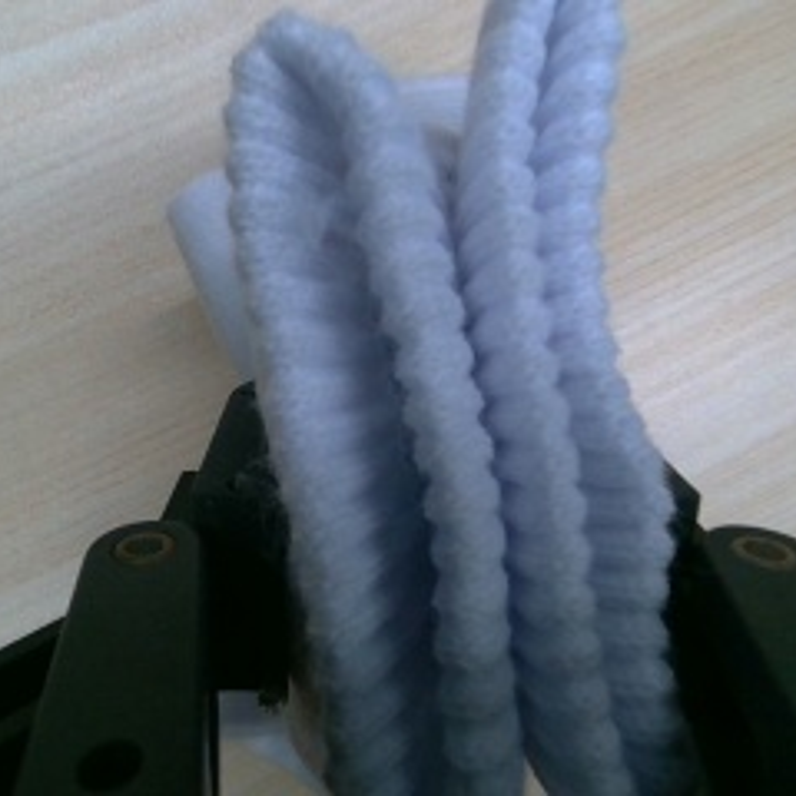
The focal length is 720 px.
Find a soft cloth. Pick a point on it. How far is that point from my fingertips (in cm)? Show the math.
Where the fingertips would meet: at (409, 446), depth ≈ 11.4 cm
Soft cloth: at (469, 462), depth ≈ 7.1 cm
Forward = object depth - fingertip depth = 7.1 - 11.4 = -4.3 cm
Right of the fingertips ≈ 0.2 cm
Down from the fingertips ≈ -0.1 cm
Total distance = sqrt(forward^2 + right^2 + down^2) = sqrt((-4.3)^2 + 0.2^2 + (-0.1)^2) = 4.3 cm
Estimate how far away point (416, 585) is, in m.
0.075
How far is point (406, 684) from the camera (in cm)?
7.3
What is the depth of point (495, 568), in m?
0.071
